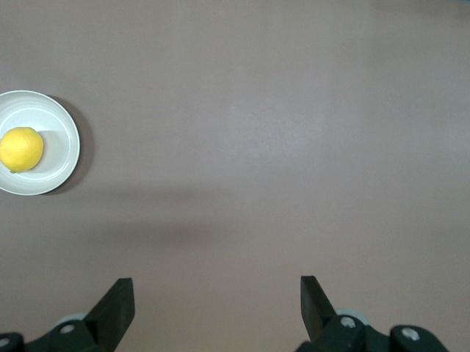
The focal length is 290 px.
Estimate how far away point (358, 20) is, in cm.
57.7
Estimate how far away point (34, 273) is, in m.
0.57
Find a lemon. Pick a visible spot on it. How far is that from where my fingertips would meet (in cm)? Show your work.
Where the fingertips would meet: at (218, 280), depth ≈ 16.4 cm
Lemon: at (20, 149), depth ≈ 50.2 cm
Forward = object depth - fingertip depth = 50.2 - 16.4 = 33.8 cm
Right of the fingertips ≈ -37.6 cm
Down from the fingertips ≈ -11.0 cm
Total distance = √(forward² + right² + down²) = √(33.8² + (-37.6)² + (-11.0)²) = 51.7 cm
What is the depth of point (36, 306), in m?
0.57
